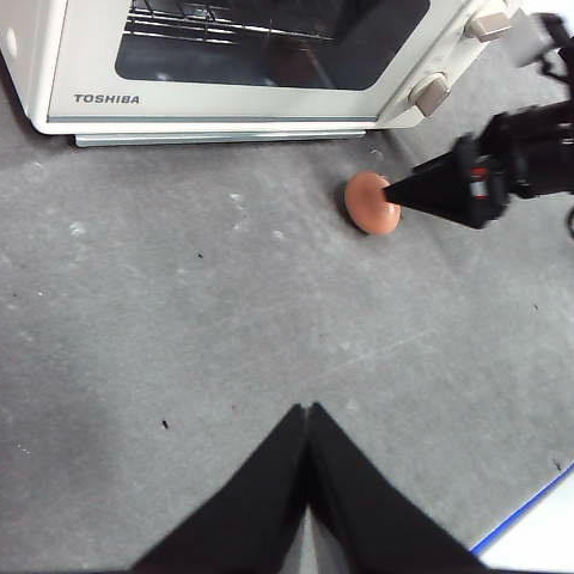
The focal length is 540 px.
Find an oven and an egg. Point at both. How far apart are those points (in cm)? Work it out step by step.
Oven: pixel (96, 102), depth ~ 33.9 cm
Egg: pixel (371, 202), depth ~ 45.9 cm
Difference in the image plane ~ 19.0 cm
Depth difference = 45.9 - 33.9 = 12.0 cm
Straight-line distance = sqrt(difference in the image plane**2 + depth difference**2) = sqrt(19.0**2 + 12.0**2) = 22.5 cm
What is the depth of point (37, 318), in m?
0.306
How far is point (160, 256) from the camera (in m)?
0.367
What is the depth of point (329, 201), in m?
0.481
